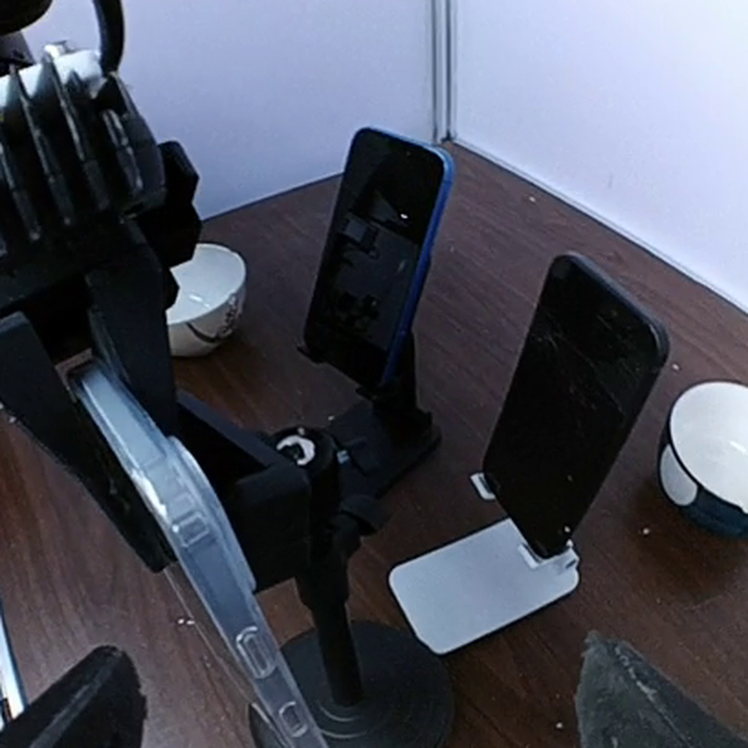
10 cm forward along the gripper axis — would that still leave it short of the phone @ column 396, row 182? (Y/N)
Y

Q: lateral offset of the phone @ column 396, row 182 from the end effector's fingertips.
23 mm to the right

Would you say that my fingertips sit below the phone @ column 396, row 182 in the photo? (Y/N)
Y

